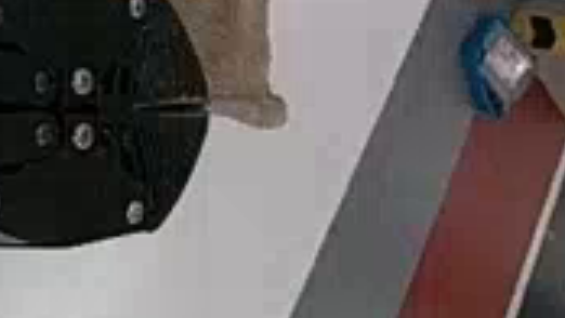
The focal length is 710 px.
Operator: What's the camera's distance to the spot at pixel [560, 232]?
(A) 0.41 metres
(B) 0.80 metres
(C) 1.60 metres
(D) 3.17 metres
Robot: (D)
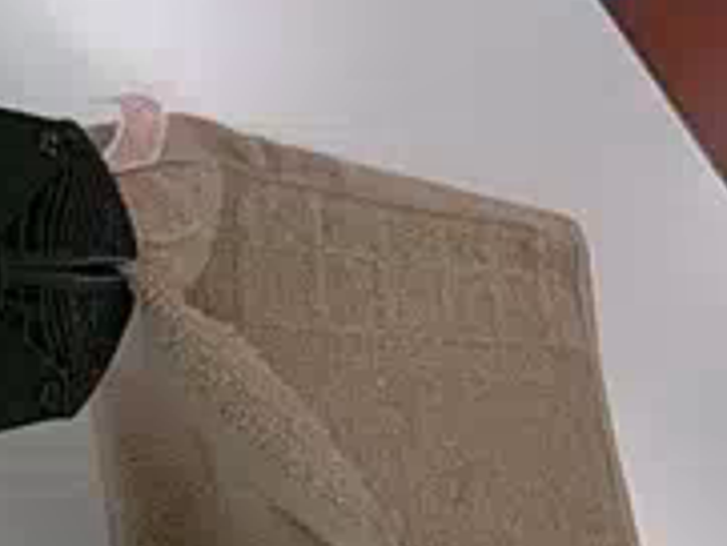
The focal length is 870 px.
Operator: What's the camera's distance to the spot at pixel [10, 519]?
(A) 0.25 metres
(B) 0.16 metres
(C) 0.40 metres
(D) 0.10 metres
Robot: (A)
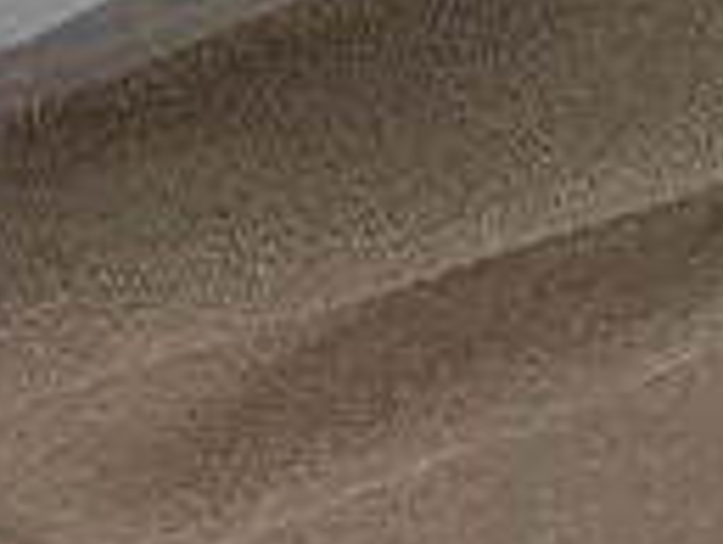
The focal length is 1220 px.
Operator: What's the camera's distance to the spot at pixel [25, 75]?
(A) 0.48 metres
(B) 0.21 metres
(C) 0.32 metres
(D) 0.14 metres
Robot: (B)
